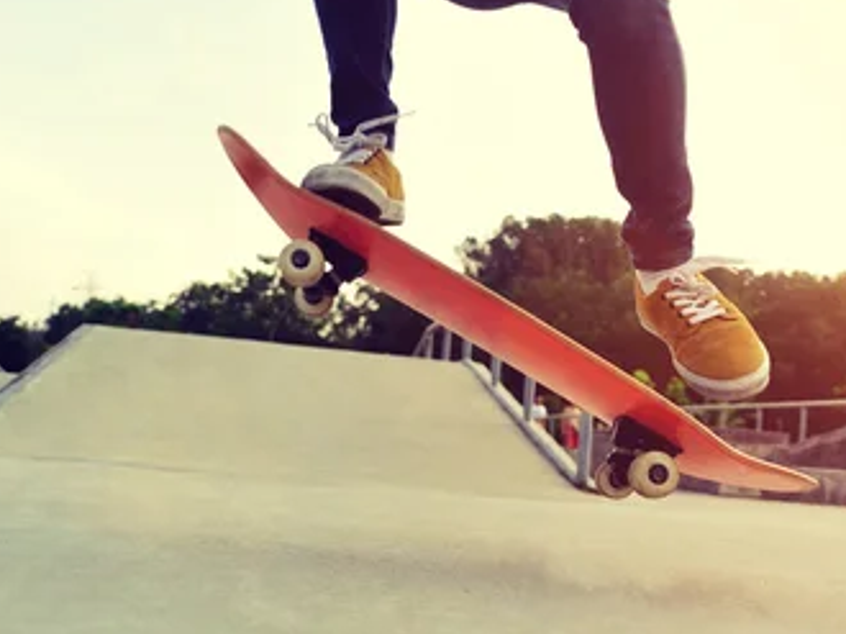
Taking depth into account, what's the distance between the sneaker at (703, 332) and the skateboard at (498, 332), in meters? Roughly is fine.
~0.24 meters
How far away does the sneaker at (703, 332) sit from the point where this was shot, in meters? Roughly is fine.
~1.34 meters
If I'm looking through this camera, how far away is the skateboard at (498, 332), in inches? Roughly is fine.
~57 inches
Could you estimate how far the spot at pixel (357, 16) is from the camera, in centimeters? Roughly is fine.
~134 centimeters
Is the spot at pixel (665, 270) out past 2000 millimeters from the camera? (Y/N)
N
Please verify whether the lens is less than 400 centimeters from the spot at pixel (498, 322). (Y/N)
Y
